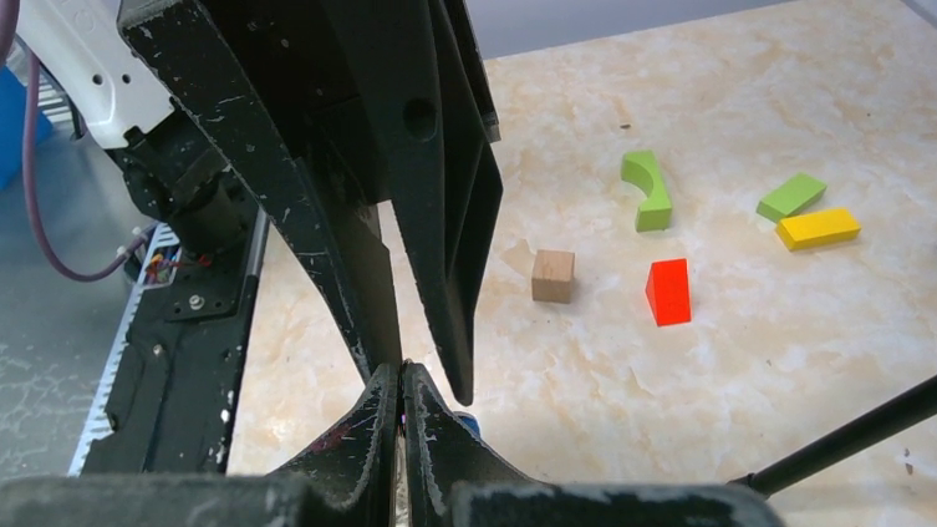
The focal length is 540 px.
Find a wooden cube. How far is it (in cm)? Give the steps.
Pixel: (555, 262)
Opposite edges: (550, 302), (555, 251)
Size in the image = √((555 - 550)² + (302 - 251)²) = 51 px
Real size ≈ 4.1 cm
Depth = focal length × real size / size in the image = 540 × 4.1 / 51 = 43.4 cm
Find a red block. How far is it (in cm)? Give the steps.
Pixel: (668, 277)
Opposite edges: (664, 261), (671, 324)
Size in the image = √((671 - 664)² + (324 - 261)²) = 63 px
Real size ≈ 4.8 cm
Depth = focal length × real size / size in the image = 540 × 4.8 / 63 = 41.1 cm
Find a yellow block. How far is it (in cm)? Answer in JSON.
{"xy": [826, 227], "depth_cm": 41.5}
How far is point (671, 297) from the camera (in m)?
0.402
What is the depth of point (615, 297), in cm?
42.8
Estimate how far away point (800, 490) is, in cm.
32.4
